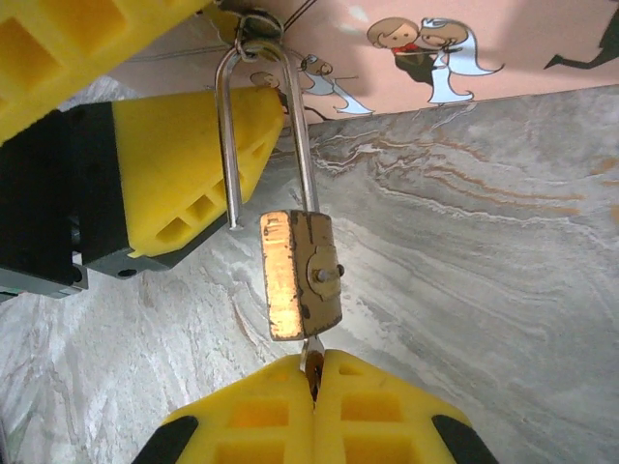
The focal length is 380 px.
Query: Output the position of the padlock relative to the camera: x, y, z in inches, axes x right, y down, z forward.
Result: (-0.1, 0.4, 3.1)
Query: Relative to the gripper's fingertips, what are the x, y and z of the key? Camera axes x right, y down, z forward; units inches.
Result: (0.0, -0.3, -0.2)
